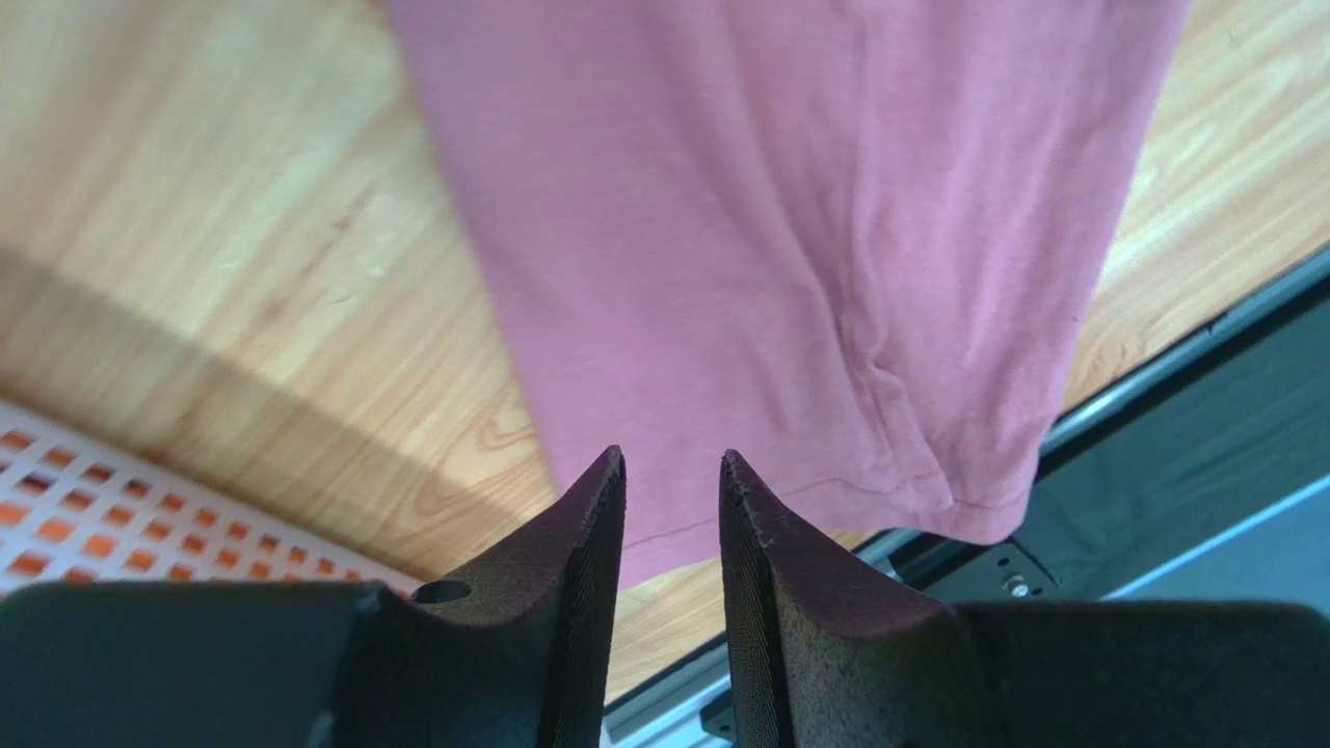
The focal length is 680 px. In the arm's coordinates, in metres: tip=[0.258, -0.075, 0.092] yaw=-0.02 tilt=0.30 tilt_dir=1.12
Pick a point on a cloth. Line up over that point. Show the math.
Cloth: at (792, 188)
Going straight down, the gripper lands at: (640, 291)
Gap right in the picture ~ 0.047 m
Gap up in the picture ~ 0.032 m
Picture right, in the arm's axes = (cos(yaw), sin(yaw)) = (cos(-0.02), sin(-0.02)) = (1.000, -0.020)
Picture up, in the arm's axes = (-sin(yaw), cos(yaw)) = (0.020, 1.000)
Move = gap right * picture right + gap up * picture up = 0.047 * (1.000, -0.020) + 0.032 * (0.020, 1.000) = (0.048, 0.031) m
New position = tip + move = (0.258, -0.075) + (0.048, 0.031) = (0.306, -0.044) m
Length of the move = sqrt(0.048**2 + 0.031**2) = 0.057 m
Lined up already (within 0.02 m)? 0.057 >= 0.02, so no
